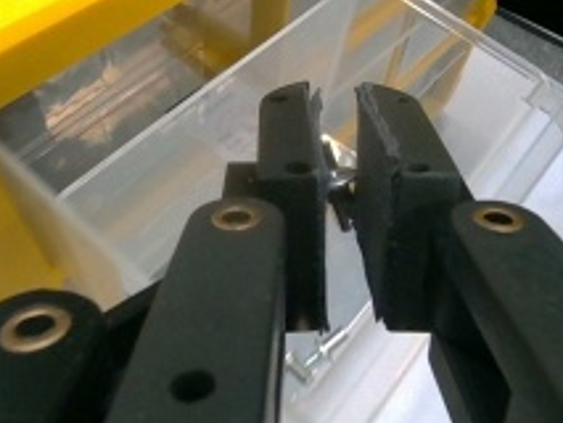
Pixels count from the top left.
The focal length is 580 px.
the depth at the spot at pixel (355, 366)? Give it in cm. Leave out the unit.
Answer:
41.3
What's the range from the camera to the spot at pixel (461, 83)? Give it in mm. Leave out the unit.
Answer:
177
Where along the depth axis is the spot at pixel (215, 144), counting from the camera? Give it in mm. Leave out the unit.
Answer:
162
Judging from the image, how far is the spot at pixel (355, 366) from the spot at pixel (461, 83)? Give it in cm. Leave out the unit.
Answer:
28.0
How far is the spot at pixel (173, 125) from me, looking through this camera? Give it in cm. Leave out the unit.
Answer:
14.1
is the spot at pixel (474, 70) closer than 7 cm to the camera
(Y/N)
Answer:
N
